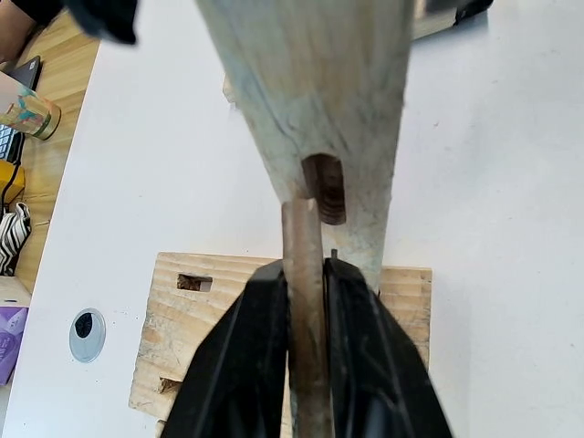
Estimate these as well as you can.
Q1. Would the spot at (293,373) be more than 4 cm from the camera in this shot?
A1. Yes

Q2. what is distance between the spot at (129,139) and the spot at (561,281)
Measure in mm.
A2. 420 mm

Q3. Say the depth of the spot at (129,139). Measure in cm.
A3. 32.7 cm

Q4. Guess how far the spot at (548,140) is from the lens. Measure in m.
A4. 0.182 m

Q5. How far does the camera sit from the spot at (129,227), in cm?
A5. 29.8 cm

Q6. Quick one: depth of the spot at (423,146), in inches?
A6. 8.2 in

